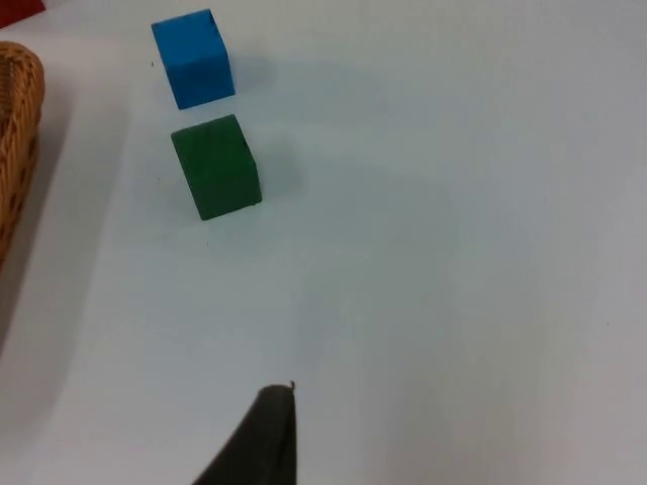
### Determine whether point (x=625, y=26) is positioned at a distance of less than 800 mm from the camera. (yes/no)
yes

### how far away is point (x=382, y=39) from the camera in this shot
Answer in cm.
54.5 cm

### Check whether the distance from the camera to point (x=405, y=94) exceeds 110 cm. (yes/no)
no

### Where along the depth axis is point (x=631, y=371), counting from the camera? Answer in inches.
16.2 in

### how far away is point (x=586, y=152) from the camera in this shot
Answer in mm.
491 mm

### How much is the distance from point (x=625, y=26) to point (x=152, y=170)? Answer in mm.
430 mm

